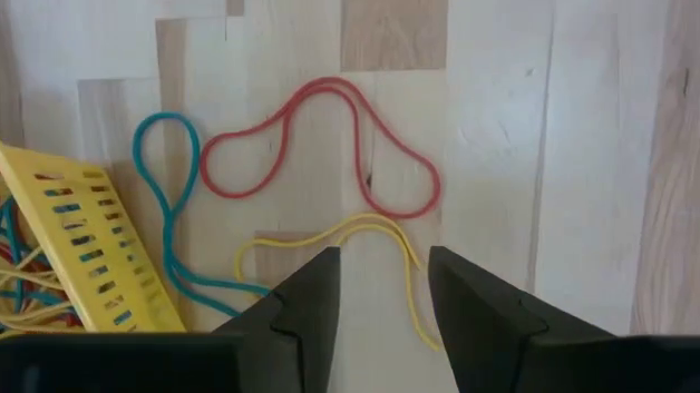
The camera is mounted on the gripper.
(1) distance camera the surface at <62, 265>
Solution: 5.0in
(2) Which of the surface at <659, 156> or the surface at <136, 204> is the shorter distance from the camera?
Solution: the surface at <659, 156>
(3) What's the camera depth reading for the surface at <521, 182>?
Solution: 6.3in
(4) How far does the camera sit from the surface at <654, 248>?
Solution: 6.3in
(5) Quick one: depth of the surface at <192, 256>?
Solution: 7.2in
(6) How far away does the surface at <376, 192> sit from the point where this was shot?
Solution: 6.6in
